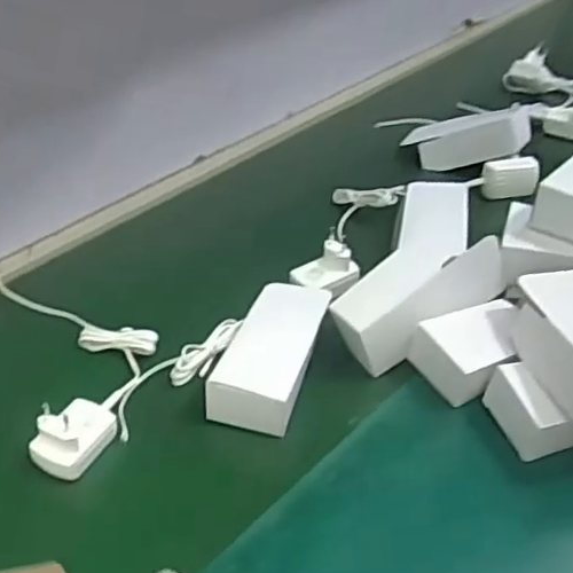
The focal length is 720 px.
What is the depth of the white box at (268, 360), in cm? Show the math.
Endpoints: (286, 284), (238, 428)
Real size ≈ 12.7 cm
Apparent size = √((286 − 238)² + (428 − 284)²) = 152 px
Depth = focal length × real size ÷ apparent size = 720 × 12.7 ÷ 152 = 60.2 cm
